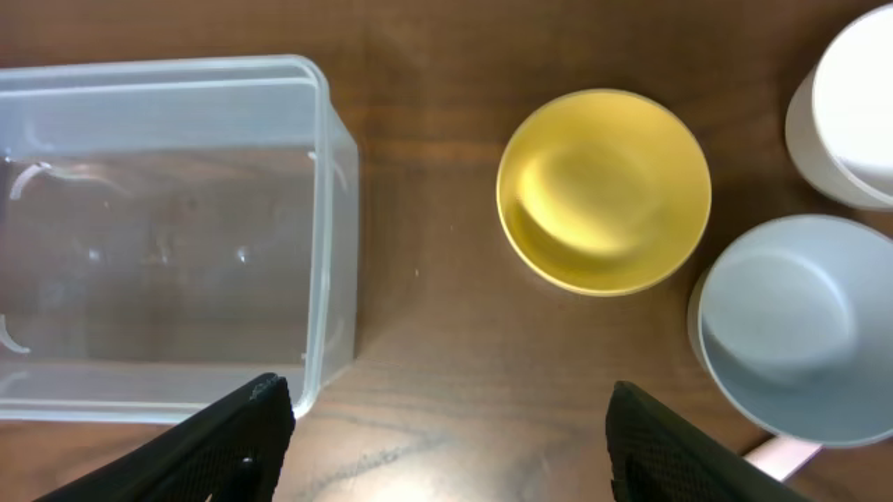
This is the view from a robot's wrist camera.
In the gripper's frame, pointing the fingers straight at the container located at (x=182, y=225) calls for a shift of 7.6in to the left and 2.0in down.
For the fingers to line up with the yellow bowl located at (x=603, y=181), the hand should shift 4.2in to the right.
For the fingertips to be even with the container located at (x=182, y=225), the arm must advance 9.3in.
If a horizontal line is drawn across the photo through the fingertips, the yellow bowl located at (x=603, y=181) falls above it.
